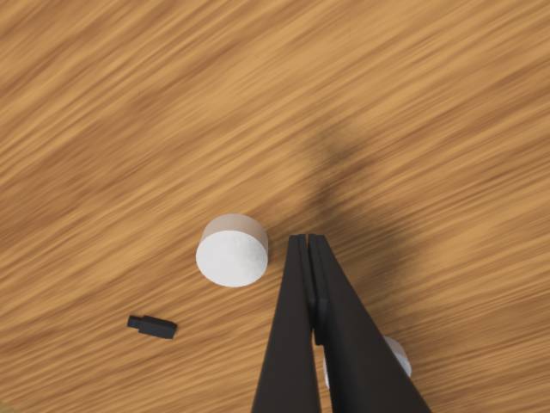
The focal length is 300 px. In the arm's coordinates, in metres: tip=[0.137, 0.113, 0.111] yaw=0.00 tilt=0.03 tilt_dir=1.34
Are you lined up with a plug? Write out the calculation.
Plug: pixel (153, 326)
Where the gripper would land: (288, 142)
Gap right in the image ≈ -0.128 m
Gap up in the image ≈ -0.178 m
Image right, in the arm's axes = (cos(yaw), sin(yaw)) = (cos(0.00), sin(0.00)) = (1.000, 0.000)
Image up, in the arm's axes = (-sin(yaw), cos(yaw)) = (0.000, 1.000)
Move = gap right × image right + gap up × image up = -0.128 × (1.000, 0.000) + (-0.178) × (0.000, 1.000) = (-0.128, -0.178) m
Target = tip + move = (0.137, 0.113) + (-0.128, -0.178) = (0.009, -0.065) m
Distance to move = √((-0.128)² + (-0.178)²) = 0.219 m
Lined up (within 0.02 m)? 0.219 ≥ 0.02, so no
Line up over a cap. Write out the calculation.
Cap: pixel (233, 250)
Where the gripper would land: (288, 142)
Gap right in the image ≈ -0.042 m
Gap up in the image ≈ -0.076 m
Image right, in the arm's axes = (cos(yaw), sin(yaw)) = (cos(0.00), sin(0.00)) = (1.000, 0.000)
Image up, in the arm's axes = (-sin(yaw), cos(yaw)) = (0.000, 1.000)
Move = gap right × image right + gap up × image up = -0.042 × (1.000, 0.000) + (-0.076) × (0.000, 1.000) = (-0.042, -0.076) m
Target = tip + move = (0.137, 0.113) + (-0.042, -0.076) = (0.095, 0.037) m
Distance to move = √((-0.042)² + (-0.076)²) = 0.087 m
Lined up already (within 0.02 m)? 0.087 ≥ 0.02, so no
